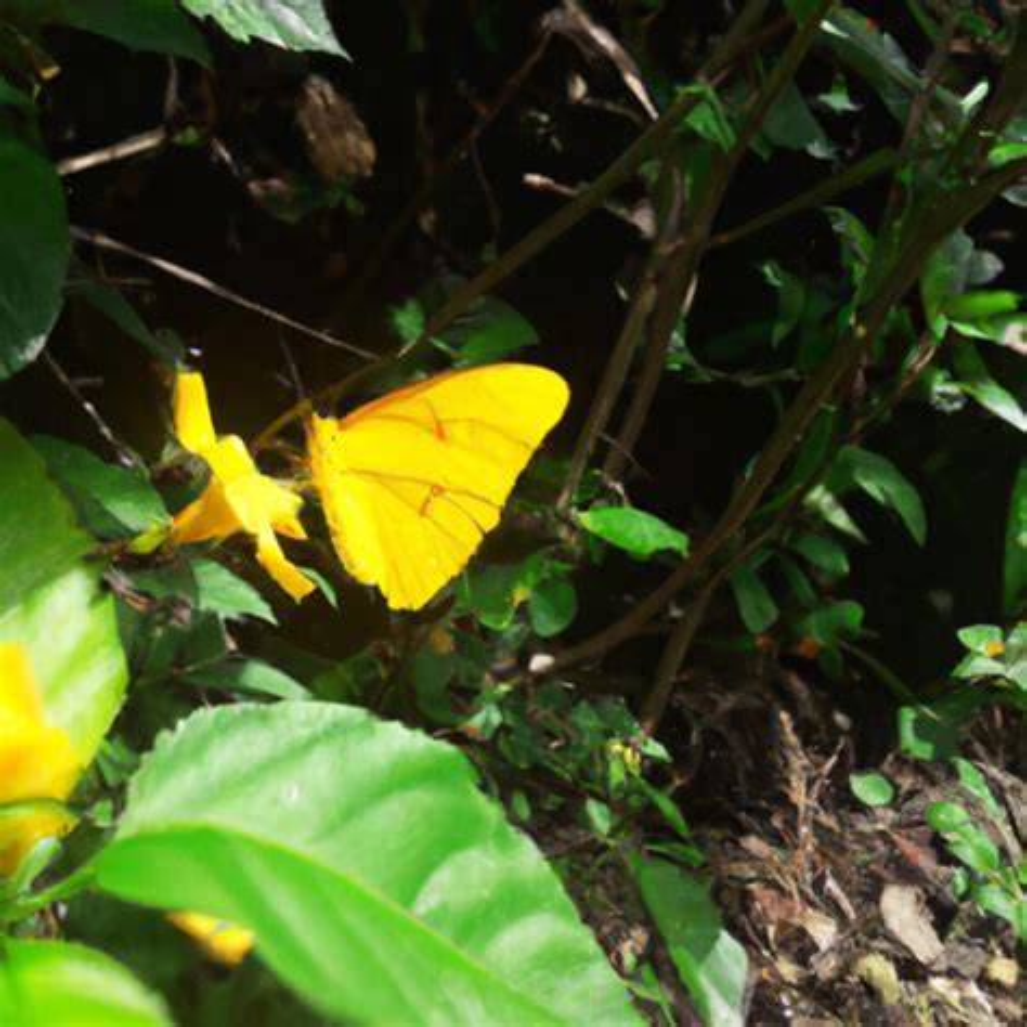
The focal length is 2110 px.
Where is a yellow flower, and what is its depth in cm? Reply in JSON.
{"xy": [235, 492], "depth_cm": 33.8}
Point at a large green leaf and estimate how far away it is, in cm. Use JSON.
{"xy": [882, 486], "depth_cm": 57.1}
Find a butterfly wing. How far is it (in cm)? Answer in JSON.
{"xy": [430, 471], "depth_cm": 39.6}
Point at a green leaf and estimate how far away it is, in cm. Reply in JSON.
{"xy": [102, 490], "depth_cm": 35.7}
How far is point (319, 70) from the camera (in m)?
0.511
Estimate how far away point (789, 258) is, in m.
0.595
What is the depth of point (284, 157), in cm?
51.0
